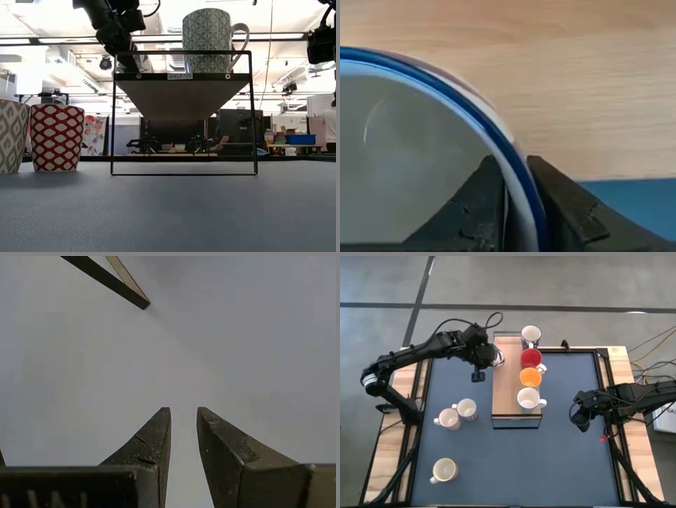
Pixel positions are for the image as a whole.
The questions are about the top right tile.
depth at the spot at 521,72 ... 19.3 centimetres
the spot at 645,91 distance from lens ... 18.2 centimetres
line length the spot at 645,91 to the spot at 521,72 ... 6.4 centimetres
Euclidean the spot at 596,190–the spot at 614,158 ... 1.9 centimetres
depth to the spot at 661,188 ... 17.8 centimetres
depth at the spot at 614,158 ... 17.8 centimetres
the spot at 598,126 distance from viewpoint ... 18.2 centimetres
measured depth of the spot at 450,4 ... 20.6 centimetres
